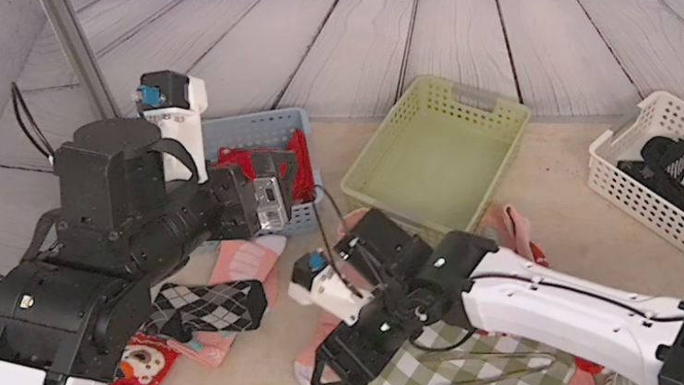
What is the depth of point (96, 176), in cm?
44.0
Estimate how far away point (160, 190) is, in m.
0.48
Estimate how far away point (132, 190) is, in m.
0.47
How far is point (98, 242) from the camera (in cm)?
46.1
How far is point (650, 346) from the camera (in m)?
0.51
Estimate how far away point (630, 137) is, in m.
1.17
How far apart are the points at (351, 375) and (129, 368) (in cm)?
34.8
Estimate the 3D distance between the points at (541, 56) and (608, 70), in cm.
12.3
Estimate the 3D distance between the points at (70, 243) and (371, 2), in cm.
72.8
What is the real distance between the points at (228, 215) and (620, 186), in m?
0.69
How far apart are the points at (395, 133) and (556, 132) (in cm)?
29.1
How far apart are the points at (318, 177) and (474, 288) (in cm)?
49.8
